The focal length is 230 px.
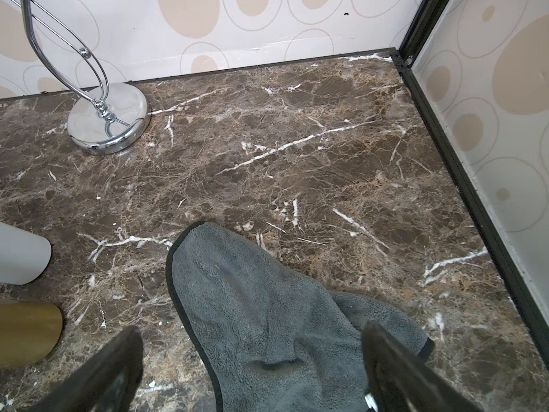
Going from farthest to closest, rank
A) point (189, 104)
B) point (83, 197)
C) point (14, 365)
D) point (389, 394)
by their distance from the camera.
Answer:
point (189, 104) → point (83, 197) → point (14, 365) → point (389, 394)

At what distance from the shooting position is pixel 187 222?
327mm

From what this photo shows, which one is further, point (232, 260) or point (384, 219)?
point (384, 219)

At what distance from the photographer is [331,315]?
255 millimetres

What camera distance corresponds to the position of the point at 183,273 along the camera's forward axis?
0.294 metres

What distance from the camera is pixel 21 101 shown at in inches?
16.44

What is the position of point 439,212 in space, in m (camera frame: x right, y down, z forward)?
(0.225, 0.008, 0.342)

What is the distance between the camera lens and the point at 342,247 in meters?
0.319

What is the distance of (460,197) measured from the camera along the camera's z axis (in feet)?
1.154

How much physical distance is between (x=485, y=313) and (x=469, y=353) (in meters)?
0.048

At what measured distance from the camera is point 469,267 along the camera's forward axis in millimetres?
313

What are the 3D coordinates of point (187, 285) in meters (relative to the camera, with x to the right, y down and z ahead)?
(-0.115, 0.096, 0.290)

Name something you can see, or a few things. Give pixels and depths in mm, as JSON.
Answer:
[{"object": "grey cloth", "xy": [244, 285], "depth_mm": 283}]

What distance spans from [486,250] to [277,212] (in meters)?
0.269

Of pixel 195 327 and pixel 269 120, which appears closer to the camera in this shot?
pixel 195 327

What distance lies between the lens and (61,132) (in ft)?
1.271

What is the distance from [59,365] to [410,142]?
1.840ft

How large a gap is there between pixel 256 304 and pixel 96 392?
0.214 metres
